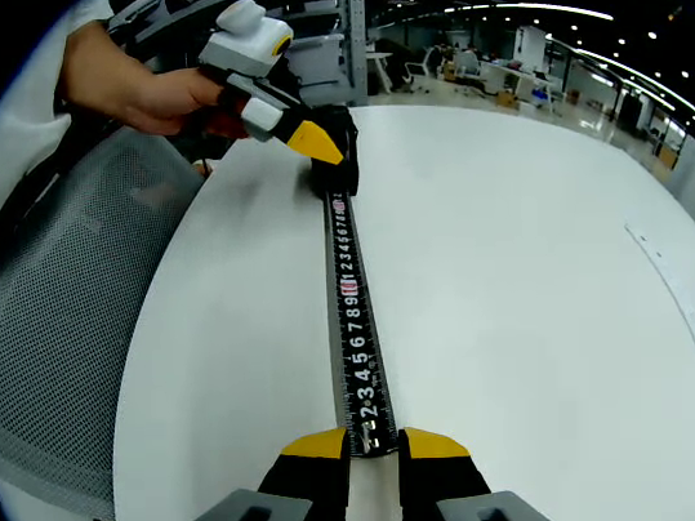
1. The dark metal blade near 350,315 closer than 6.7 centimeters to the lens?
no
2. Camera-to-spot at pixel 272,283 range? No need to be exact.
Estimated at 20 centimeters.
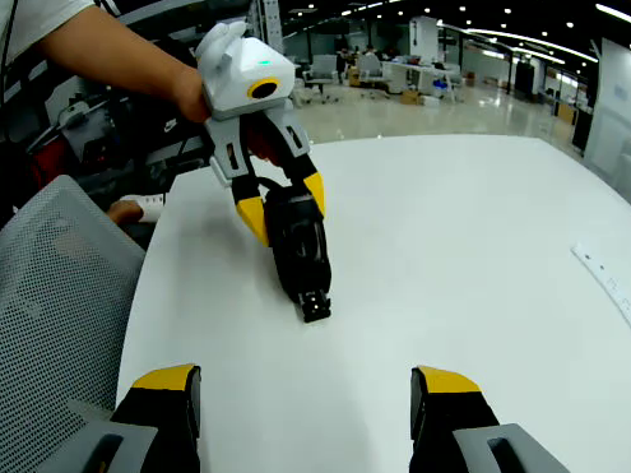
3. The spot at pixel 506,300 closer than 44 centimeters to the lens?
yes
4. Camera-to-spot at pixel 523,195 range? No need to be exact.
Estimated at 37 centimeters.
